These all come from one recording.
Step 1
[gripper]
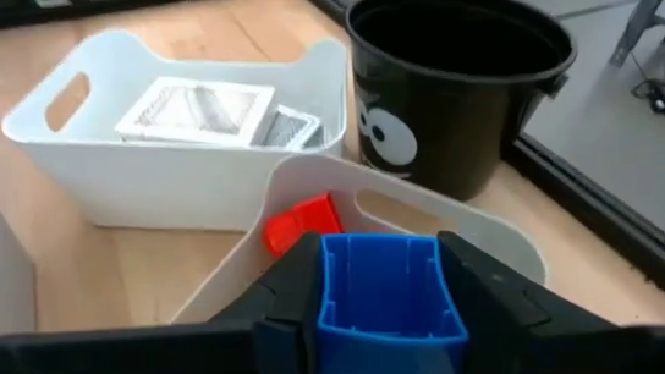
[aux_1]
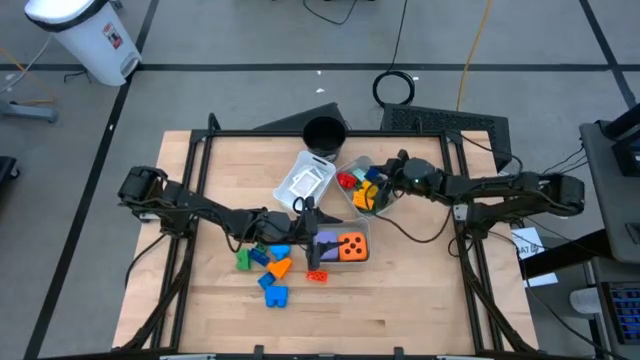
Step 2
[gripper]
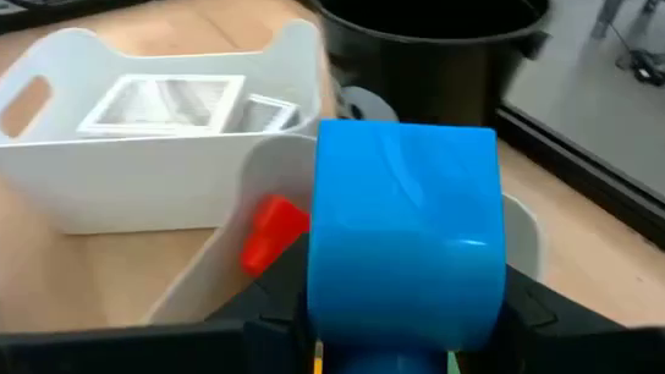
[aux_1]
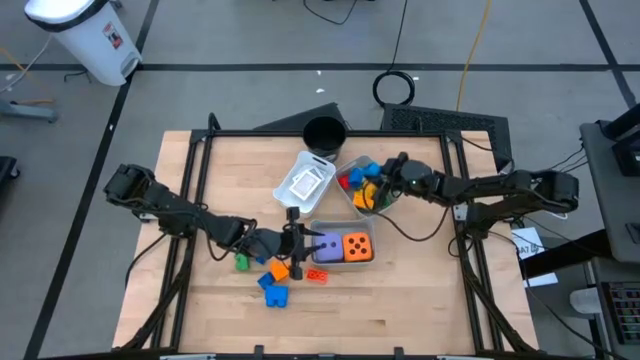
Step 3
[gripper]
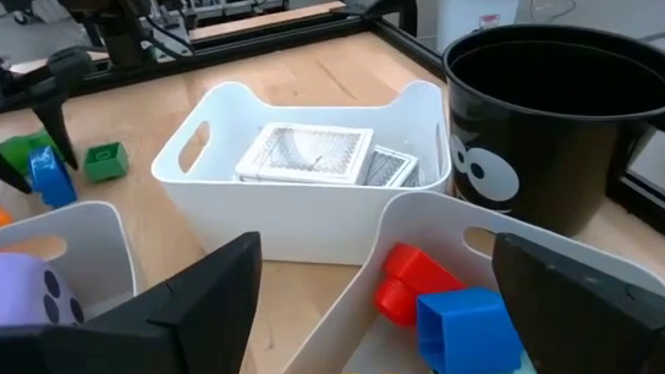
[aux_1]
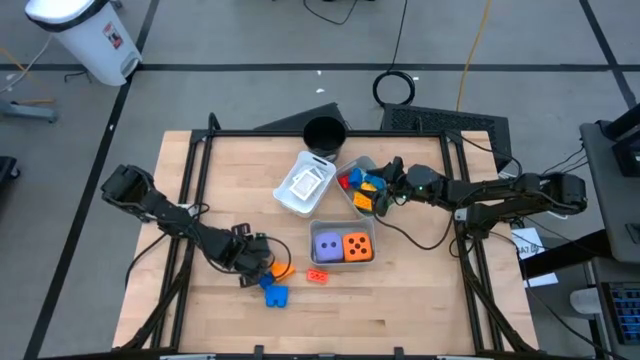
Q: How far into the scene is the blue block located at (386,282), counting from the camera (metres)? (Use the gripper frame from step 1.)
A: roughly 0.107 m
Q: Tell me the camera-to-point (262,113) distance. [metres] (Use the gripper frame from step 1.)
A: roughly 0.267 m
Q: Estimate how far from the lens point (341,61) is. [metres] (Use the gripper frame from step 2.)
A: roughly 0.231 m
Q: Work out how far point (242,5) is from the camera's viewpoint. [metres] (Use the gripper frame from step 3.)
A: roughly 2.013 m
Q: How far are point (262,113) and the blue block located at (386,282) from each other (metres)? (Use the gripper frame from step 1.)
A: roughly 0.187 m
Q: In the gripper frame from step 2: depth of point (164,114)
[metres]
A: roughly 0.248 m
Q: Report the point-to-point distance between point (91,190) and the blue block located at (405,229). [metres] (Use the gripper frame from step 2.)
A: roughly 0.217 m
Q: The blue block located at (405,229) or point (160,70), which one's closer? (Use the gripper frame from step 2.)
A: the blue block located at (405,229)
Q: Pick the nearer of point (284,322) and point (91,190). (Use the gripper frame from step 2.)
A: point (284,322)
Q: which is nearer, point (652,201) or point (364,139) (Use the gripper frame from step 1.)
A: point (364,139)
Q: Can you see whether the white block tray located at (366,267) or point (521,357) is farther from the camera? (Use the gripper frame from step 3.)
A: the white block tray located at (366,267)
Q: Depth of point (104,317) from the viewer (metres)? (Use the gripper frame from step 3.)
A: roughly 0.064 m
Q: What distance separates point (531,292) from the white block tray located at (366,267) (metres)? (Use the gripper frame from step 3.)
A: roughly 0.128 m
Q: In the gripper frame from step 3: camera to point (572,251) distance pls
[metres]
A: roughly 0.183 m
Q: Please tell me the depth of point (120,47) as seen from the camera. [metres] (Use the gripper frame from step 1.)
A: roughly 0.307 m
